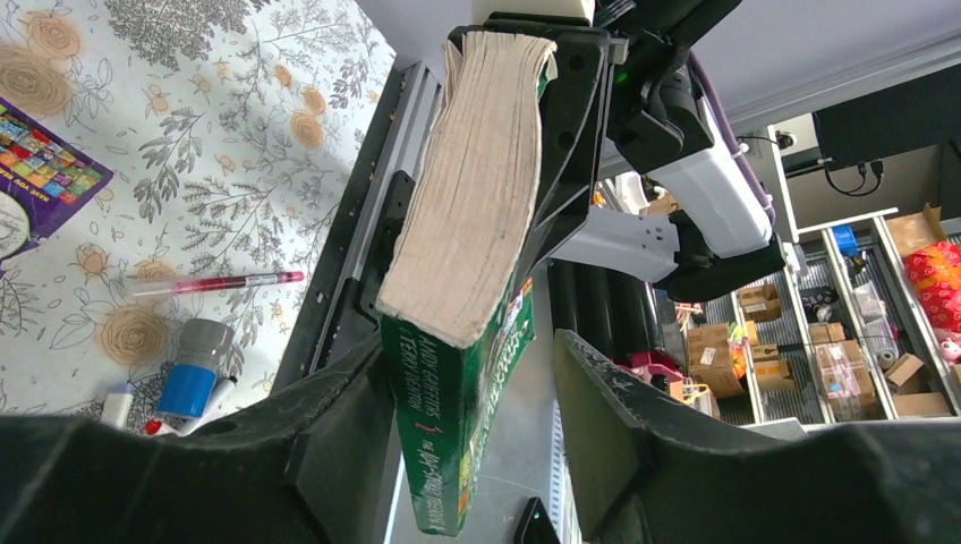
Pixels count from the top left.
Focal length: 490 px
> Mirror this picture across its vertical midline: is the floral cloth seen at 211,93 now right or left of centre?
right
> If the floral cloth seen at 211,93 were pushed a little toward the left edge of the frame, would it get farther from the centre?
yes
